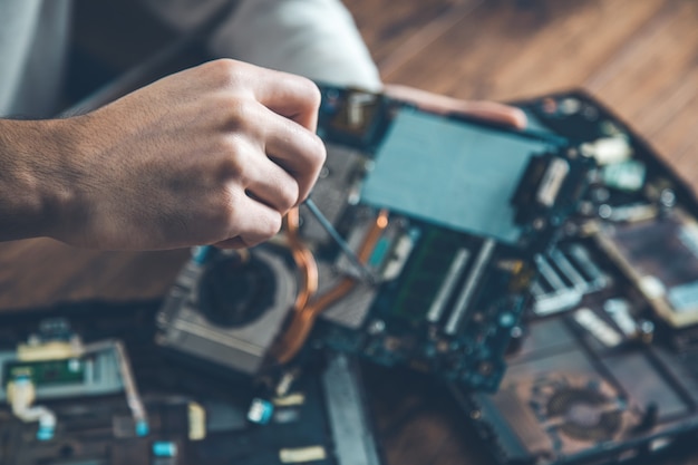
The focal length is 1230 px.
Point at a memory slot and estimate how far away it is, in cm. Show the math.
Position in the image: (469, 287)
Opposite edges: (448, 333), (492, 239)
Apparent size = √((492 − 448)² + (333 − 239)²) = 104 px
Real size ≈ 5.8 cm
Depth = focal length × real size ÷ apparent size = 1230 × 5.8 ÷ 104 = 68.6 cm
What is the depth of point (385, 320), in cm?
68.4
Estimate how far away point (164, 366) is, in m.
0.68
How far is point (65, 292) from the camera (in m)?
0.73
